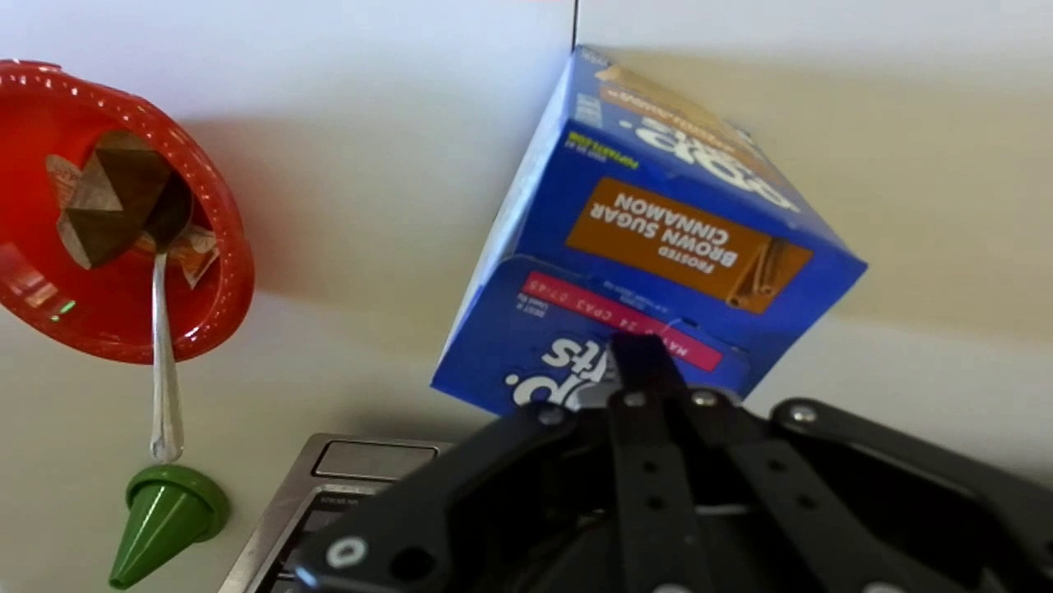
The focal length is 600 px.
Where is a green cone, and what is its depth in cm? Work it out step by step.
Location: (169, 520)
Opposite edges: (131, 479), (177, 555)
Apparent size = sqrt((177 - 131)^2 + (555 - 479)^2) = 89 px
Physical size: about 6.3 cm
Depth = focal length * physical size / apparent size = 600 * 6.3 / 89 = 42.5 cm
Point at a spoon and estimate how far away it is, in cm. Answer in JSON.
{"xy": [164, 386], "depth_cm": 30.8}
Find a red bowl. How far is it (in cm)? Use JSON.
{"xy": [225, 246], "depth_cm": 27.7}
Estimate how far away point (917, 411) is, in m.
0.344
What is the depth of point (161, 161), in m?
0.293
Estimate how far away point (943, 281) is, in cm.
30.4
